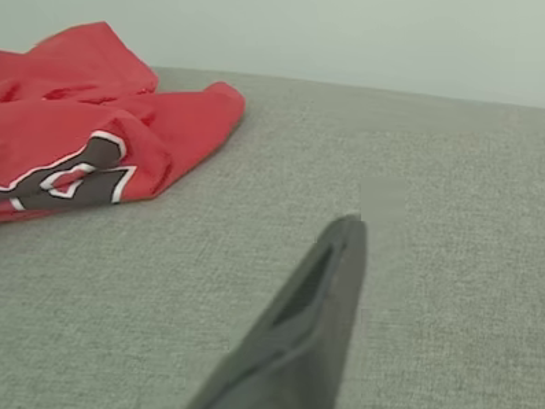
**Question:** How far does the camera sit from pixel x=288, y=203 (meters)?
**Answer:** around 0.335 meters

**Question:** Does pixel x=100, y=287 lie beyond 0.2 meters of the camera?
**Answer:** yep

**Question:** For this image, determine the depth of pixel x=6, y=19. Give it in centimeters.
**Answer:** around 74.7 centimeters

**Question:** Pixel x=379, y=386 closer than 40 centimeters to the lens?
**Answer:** yep

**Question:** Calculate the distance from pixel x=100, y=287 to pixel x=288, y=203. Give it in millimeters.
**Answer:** around 90 millimeters

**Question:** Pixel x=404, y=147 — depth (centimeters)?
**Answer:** around 38.1 centimeters

